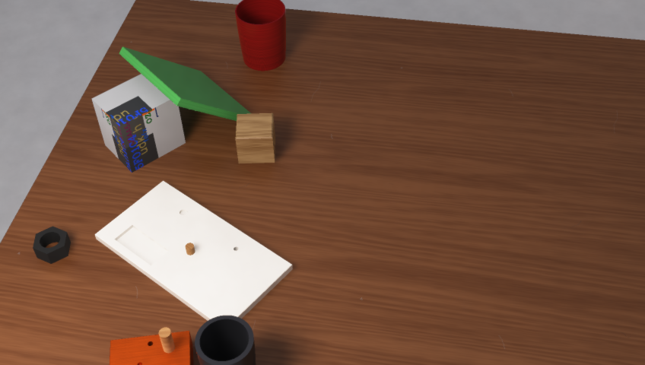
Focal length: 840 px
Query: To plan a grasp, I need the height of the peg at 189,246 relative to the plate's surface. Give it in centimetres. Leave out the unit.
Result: 1
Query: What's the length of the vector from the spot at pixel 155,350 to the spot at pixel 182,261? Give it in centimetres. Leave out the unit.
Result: 12
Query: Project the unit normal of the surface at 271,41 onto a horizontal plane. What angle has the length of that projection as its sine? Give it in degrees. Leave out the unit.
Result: 87
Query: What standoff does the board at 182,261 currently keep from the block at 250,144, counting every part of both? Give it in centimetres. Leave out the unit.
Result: 7
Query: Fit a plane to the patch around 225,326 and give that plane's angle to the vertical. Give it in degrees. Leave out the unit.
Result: 1
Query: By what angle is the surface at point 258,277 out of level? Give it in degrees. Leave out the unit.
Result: 0
